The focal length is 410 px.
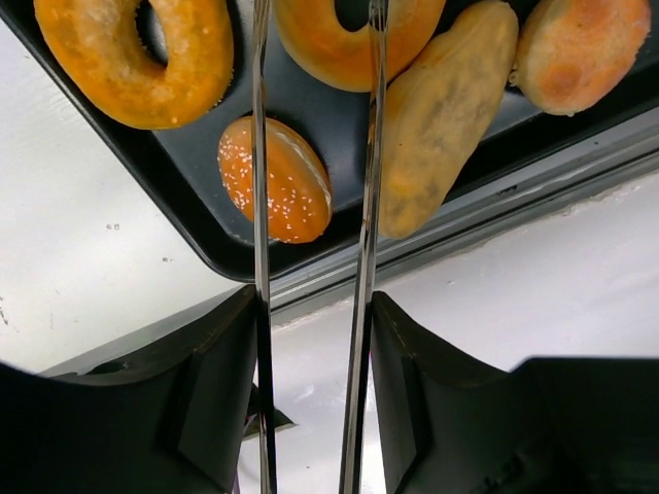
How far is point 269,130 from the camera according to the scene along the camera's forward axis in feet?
0.716

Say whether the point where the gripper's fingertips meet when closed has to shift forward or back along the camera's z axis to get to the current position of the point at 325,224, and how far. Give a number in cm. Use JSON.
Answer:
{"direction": "forward", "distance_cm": 9.8}

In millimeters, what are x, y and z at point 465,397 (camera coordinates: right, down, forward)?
(15, 16, 45)

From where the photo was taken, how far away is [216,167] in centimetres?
25.2

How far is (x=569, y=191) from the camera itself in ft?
0.914

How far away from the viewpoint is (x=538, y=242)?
0.965 feet

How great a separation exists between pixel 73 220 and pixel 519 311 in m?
0.340

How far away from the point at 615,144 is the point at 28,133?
367 mm

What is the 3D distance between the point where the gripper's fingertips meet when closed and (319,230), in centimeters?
10.0

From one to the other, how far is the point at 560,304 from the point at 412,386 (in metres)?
0.312

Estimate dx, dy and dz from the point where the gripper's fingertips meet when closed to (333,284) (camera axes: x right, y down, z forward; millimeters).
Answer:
(9, 9, 163)

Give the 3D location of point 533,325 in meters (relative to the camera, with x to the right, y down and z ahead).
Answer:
(0.173, 0.064, 0.341)

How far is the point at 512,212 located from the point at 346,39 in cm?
17.3

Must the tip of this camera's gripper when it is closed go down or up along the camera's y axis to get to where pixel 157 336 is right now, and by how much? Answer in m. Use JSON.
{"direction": "down", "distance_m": 0.053}

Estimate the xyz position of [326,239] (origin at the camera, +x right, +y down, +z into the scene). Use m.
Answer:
(-0.002, -0.008, 0.268)

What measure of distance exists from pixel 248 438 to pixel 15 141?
1.062ft

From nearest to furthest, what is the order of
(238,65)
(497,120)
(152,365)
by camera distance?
(152,365) → (238,65) → (497,120)

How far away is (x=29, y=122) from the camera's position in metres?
0.232

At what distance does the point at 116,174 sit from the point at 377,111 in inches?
6.55

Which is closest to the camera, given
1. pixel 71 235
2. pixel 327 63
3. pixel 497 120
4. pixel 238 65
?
pixel 327 63

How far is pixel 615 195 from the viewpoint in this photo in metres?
0.277

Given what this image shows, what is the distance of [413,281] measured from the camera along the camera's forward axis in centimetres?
30.7

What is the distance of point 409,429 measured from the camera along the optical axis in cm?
7.3

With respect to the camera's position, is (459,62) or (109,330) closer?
(459,62)

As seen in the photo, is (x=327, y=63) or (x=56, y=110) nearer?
(x=327, y=63)

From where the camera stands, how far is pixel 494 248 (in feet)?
0.969

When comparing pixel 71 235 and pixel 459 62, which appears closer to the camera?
pixel 459 62
